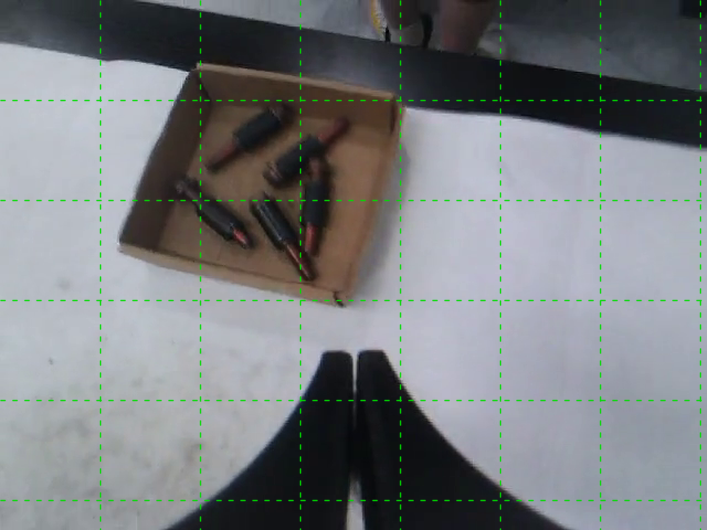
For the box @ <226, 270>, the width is seventeen centimetres.
